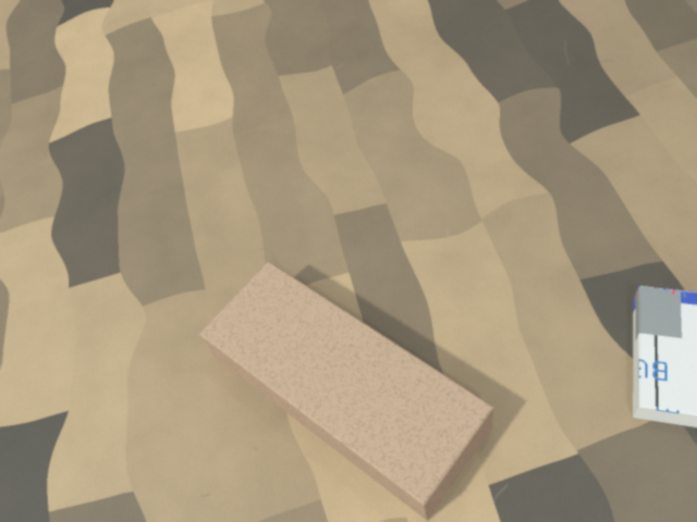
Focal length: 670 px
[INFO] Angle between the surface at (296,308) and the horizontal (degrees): 0 degrees
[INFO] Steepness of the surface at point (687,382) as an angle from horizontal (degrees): 0 degrees
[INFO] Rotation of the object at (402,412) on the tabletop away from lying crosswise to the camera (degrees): 39 degrees
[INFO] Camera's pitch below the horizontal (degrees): 56 degrees
